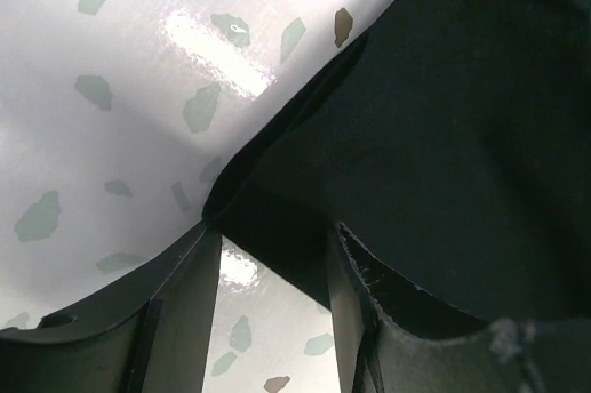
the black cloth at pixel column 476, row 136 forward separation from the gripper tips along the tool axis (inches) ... 1.8
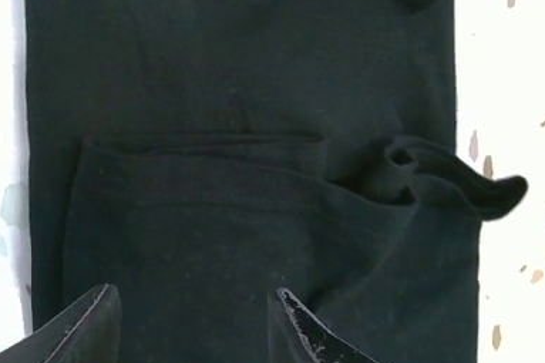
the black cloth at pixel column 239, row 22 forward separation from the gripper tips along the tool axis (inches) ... 5.0
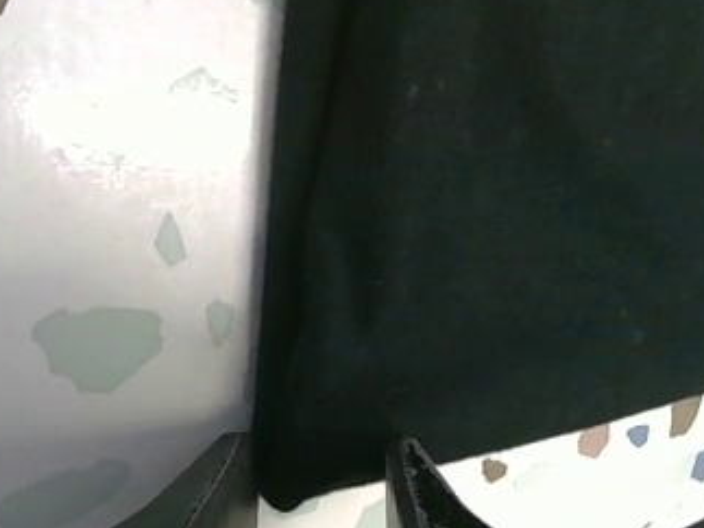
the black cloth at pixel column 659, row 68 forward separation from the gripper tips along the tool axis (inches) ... 2.7
